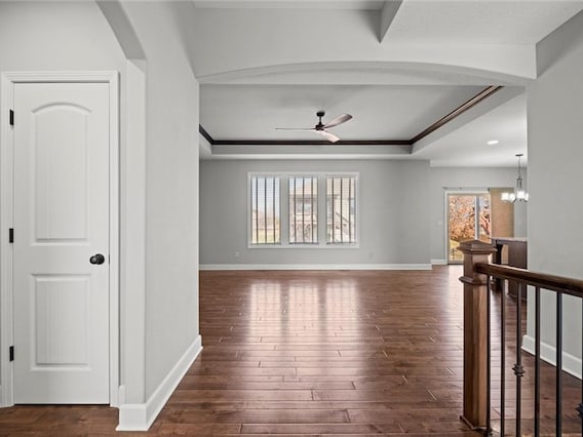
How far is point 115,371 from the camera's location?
220 centimetres

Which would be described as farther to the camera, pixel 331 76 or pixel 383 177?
pixel 383 177

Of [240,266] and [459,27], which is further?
[240,266]

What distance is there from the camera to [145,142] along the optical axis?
78.2 inches

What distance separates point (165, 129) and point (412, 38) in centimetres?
209

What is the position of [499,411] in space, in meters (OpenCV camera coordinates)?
(1.26, 1.17, 2.25)

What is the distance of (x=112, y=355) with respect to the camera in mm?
2198

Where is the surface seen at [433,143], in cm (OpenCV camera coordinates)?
(263, -140, 684)

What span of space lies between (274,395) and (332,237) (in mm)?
6278

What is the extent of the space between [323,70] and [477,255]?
6.97ft

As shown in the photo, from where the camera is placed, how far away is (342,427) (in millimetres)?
2034

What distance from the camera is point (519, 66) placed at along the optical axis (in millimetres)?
3176

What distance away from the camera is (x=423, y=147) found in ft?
23.9

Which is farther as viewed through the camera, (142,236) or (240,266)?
(240,266)

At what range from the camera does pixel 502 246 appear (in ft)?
20.5

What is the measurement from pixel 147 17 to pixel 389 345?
315 centimetres

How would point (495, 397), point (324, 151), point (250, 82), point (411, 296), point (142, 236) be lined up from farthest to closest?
point (324, 151) → point (411, 296) → point (250, 82) → point (495, 397) → point (142, 236)

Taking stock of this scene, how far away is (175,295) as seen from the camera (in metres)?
2.52

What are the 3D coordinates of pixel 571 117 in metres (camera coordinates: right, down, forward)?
(2.12, -0.77, 2.84)

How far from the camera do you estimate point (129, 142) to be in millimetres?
1985

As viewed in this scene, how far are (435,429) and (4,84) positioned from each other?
3.23 meters

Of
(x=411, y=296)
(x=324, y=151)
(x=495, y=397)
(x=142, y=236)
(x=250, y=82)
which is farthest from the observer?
(x=324, y=151)

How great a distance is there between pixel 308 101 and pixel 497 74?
2.56 metres
